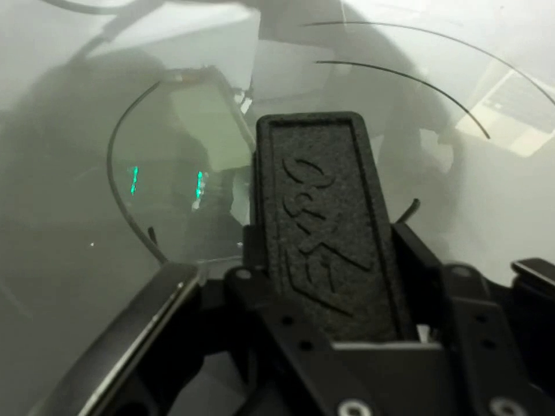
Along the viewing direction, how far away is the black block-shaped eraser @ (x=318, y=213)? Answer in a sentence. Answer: The camera sees the black block-shaped eraser @ (x=318, y=213) at a depth of 159 mm.
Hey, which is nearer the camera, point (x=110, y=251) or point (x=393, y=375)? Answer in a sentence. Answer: Comparing point (x=110, y=251) and point (x=393, y=375), the smaller distance from the camera belongs to point (x=393, y=375).
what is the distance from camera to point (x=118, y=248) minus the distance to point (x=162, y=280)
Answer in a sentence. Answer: The range offset of point (x=118, y=248) beyond point (x=162, y=280) is 88 mm.
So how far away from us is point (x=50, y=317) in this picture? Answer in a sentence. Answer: In camera coordinates, point (x=50, y=317) has a depth of 183 mm.
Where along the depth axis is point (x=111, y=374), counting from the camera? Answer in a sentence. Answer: The camera is separated from point (x=111, y=374) by 82 mm.
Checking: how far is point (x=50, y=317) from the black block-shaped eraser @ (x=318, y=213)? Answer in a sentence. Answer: The 3D distance between point (x=50, y=317) and the black block-shaped eraser @ (x=318, y=213) comes to 127 mm.
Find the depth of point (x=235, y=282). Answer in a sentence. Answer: From where the picture was taken, point (x=235, y=282) is about 118 mm away.
